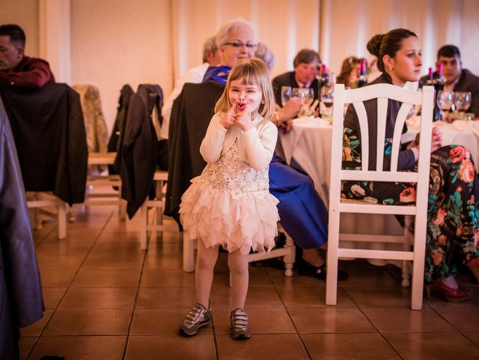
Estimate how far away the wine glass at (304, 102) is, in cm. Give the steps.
Endpoints: (303, 87), (303, 116)
Physical size ≈ 15.5 cm
Size in the image = 116 - 87 = 29 px
Focal length ≈ 600 px
Distance = focal length × physical size / size in the image = 600 × 15.5 / 29 = 320.7 cm
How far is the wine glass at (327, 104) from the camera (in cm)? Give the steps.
Endpoints: (332, 85), (330, 123)
Physical size ≈ 20.7 cm
Size in the image = √((332 - 330)² + (123 - 85)²) = 38 px
Distance = focal length × physical size / size in the image = 600 × 20.7 / 38 = 326.8 cm
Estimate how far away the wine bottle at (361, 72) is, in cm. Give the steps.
Endpoints: (362, 58), (362, 86)
Physical size ≈ 16.1 cm
Size in the image = 86 - 58 = 28 px
Distance = focal length × physical size / size in the image = 600 × 16.1 / 28 = 345.0 cm
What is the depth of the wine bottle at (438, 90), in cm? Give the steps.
Endpoints: (438, 62), (438, 120)
Physical size ≈ 32.4 cm
Size in the image = 120 - 62 = 58 px
Distance = focal length × physical size / size in the image = 600 × 32.4 / 58 = 335.2 cm
